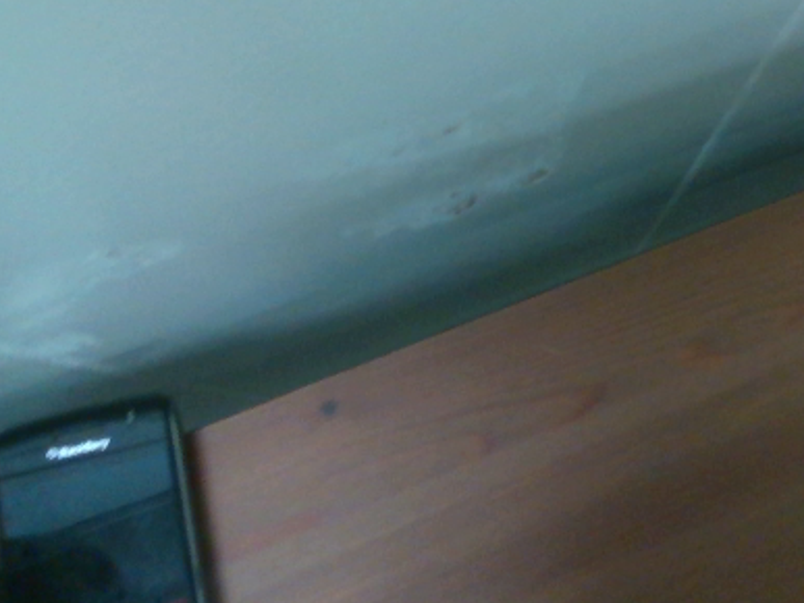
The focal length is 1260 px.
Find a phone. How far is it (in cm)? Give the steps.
Position in the image: (94, 510)
Edges: (0, 543), (192, 514)
Apparent span = √((192 - 0)² + (543 - 514)²) = 194 px
Actual span ≈ 5.9 cm
Depth = focal length × actual span / apparent span = 1260 × 5.9 / 194 = 38.3 cm
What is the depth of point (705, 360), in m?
0.43
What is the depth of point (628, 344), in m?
0.43
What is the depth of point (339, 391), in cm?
42.2
